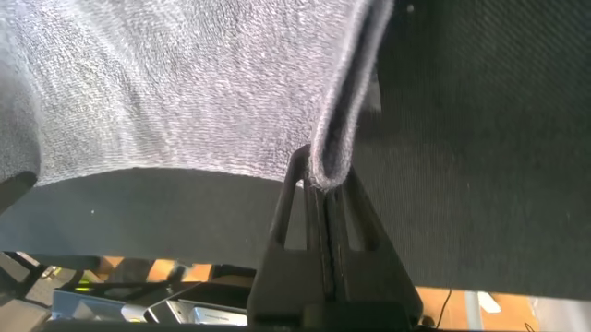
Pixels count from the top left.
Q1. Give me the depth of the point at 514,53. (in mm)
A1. 122mm

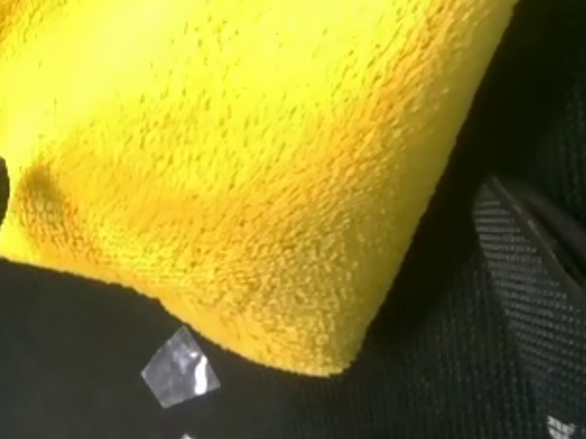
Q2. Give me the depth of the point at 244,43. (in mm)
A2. 114mm

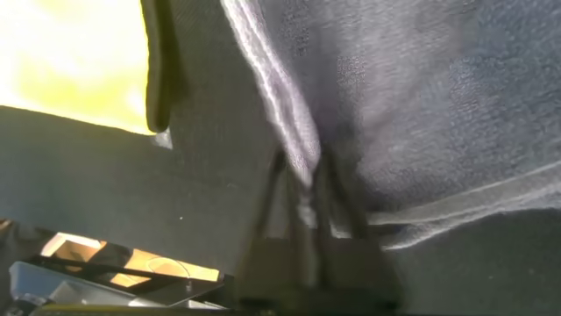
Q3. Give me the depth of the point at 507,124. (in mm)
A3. 141mm

